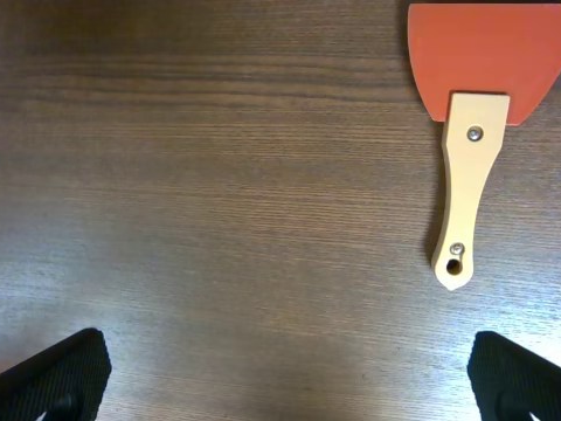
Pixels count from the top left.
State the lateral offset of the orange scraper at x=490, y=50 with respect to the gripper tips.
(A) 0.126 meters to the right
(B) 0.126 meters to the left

A

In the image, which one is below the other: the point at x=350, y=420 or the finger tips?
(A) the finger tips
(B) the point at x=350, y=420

B

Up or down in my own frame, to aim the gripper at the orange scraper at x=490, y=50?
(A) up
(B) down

A

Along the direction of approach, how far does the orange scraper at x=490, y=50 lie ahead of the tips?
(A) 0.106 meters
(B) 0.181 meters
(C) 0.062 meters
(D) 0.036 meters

B

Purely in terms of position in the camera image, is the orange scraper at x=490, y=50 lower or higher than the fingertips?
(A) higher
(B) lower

A

